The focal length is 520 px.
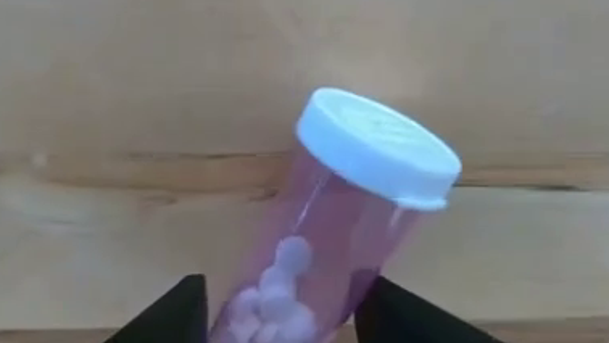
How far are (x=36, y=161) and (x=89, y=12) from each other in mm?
31

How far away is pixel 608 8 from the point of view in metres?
0.105

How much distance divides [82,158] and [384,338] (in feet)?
0.215

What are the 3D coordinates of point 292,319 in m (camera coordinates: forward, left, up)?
(0.098, 0.002, -0.028)

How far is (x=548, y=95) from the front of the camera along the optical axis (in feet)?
0.363

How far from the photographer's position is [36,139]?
0.310ft

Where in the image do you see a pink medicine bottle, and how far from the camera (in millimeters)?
[314,263], 97 millimeters

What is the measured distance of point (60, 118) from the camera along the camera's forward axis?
0.307 feet

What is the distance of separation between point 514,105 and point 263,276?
6.0 centimetres

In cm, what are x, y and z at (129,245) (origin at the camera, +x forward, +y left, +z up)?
(10.8, 3.8, -1.6)

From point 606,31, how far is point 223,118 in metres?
0.074

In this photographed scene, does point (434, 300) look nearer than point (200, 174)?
No

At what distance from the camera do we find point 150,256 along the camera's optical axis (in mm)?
110

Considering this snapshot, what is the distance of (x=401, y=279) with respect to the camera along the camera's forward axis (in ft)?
0.410

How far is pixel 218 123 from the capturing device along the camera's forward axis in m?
0.100

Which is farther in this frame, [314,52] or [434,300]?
[434,300]

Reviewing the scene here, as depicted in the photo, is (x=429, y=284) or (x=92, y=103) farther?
(x=429, y=284)

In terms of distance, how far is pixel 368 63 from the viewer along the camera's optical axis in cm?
10.1
